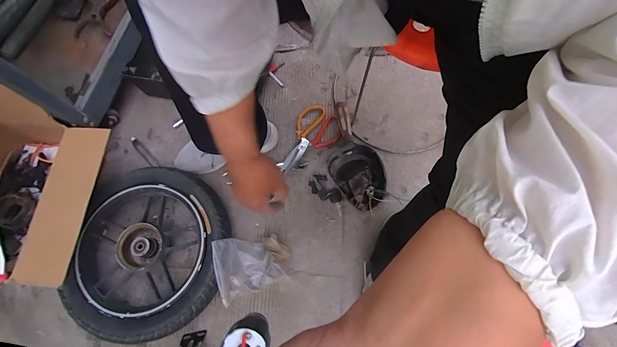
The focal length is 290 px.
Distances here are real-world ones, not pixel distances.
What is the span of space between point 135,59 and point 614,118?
2.782ft

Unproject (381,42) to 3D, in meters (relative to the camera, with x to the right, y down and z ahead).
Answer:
(0.092, -0.163, 0.367)

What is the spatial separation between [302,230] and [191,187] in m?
0.27

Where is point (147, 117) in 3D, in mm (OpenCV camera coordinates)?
(-422, -146, 764)

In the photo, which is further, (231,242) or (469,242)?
(231,242)

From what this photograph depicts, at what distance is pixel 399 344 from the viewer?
12.3cm

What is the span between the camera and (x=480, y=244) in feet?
0.43

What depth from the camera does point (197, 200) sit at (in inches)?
24.98

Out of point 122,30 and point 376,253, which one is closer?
point 376,253

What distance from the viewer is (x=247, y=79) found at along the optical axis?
0.31 meters

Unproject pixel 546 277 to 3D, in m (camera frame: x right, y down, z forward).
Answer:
(0.096, 0.042, 0.117)

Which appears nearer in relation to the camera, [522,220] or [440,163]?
[522,220]

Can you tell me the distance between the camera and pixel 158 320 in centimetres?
56.1

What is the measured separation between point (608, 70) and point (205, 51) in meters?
0.28

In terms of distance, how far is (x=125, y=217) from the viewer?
2.255 ft

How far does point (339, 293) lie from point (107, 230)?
1.802ft

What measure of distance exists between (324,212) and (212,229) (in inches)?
9.93

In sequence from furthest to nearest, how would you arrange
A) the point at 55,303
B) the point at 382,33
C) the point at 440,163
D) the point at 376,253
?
the point at 55,303, the point at 376,253, the point at 382,33, the point at 440,163

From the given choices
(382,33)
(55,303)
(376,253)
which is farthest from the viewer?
(55,303)

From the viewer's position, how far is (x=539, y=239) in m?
0.12

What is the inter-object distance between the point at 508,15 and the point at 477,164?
0.09 m

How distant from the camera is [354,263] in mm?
648

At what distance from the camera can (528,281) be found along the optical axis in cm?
11.6
